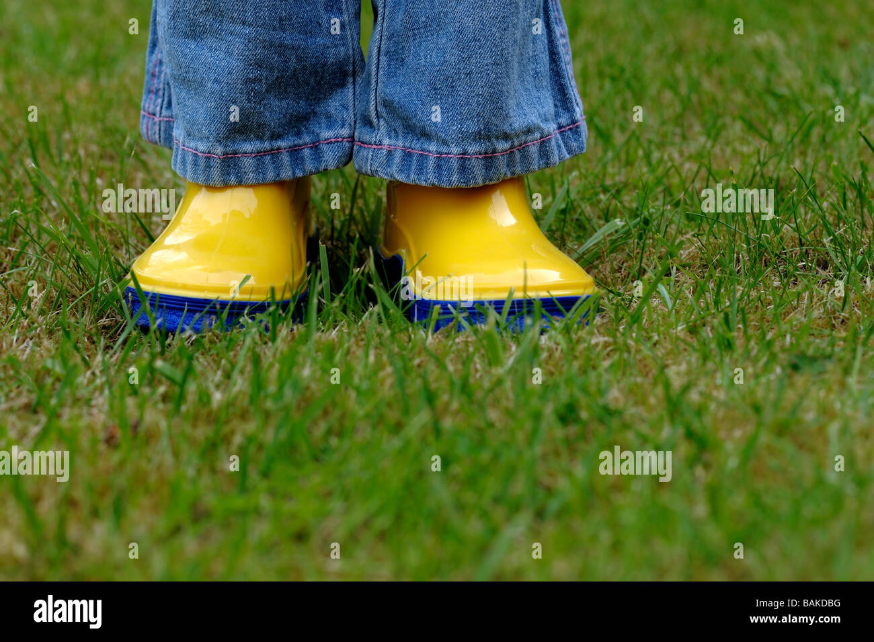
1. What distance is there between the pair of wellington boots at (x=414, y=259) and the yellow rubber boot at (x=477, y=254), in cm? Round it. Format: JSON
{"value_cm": 5}
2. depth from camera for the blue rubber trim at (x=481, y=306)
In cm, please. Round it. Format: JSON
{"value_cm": 79}
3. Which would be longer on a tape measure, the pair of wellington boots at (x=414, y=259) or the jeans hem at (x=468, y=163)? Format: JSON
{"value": "pair of wellington boots"}
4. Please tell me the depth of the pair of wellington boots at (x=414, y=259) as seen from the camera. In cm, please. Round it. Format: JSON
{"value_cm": 84}
